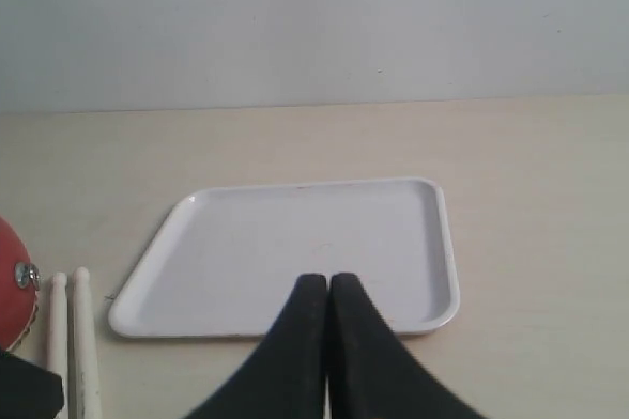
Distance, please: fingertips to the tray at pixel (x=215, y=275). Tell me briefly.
Close to 33.5cm.
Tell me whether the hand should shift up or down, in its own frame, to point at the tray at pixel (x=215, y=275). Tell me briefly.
Move down.
